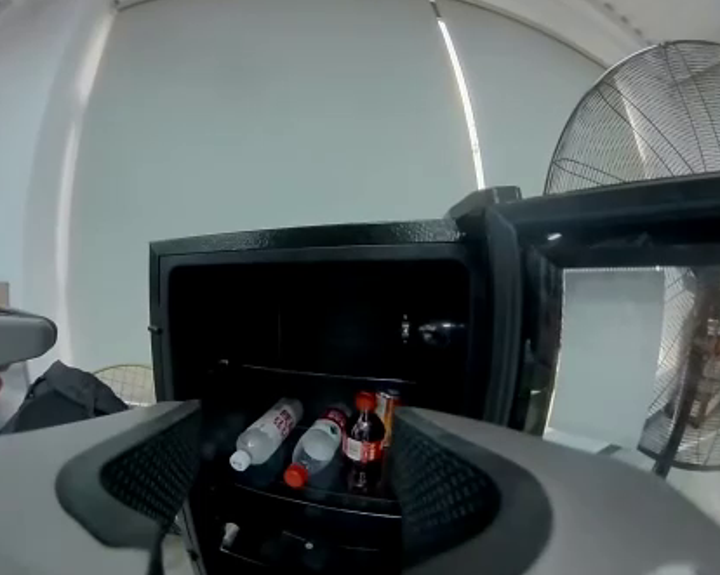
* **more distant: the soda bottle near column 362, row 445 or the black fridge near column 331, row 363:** black fridge
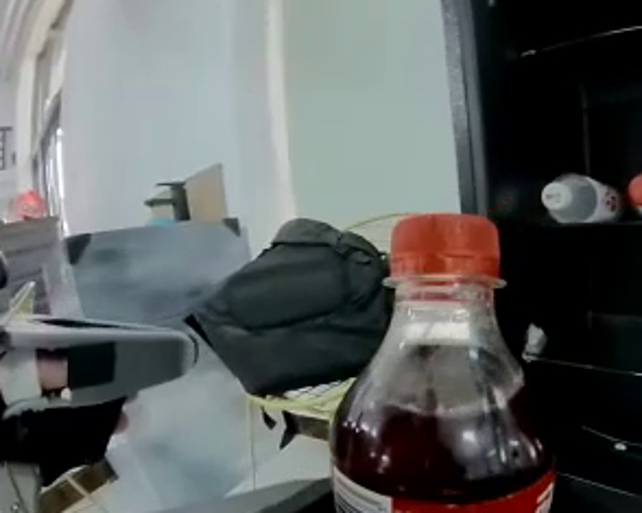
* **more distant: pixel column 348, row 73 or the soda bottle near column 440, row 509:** pixel column 348, row 73
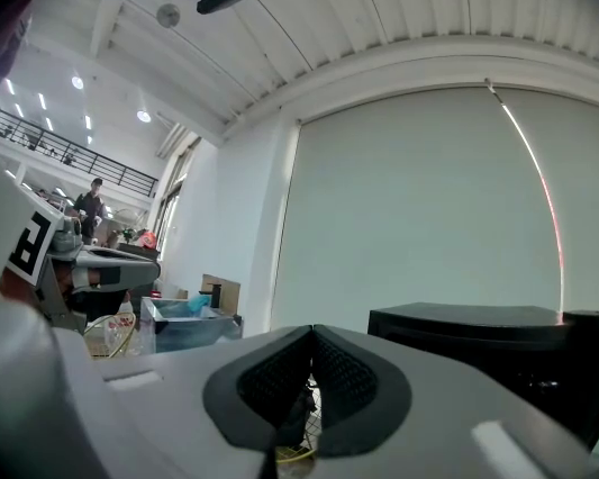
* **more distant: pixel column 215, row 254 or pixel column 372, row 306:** pixel column 215, row 254
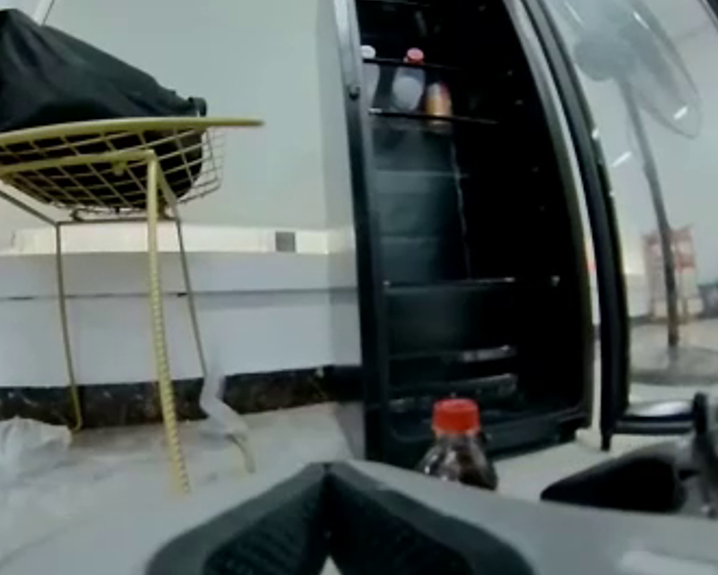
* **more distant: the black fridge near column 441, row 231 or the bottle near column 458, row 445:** black fridge
